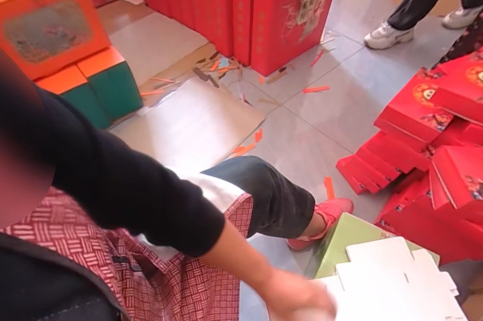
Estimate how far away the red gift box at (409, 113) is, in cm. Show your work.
Edge pixels: (428, 71), (376, 127)
Actual size ≈ 19.6 cm
Size in the image = sqrt((428 - 376)^2 + (127 - 71)^2) = 76 px
Focal length ≈ 250 px
Distance = focal length * actual size / size in the image = 250 * 19.6 / 76 = 64.5 cm
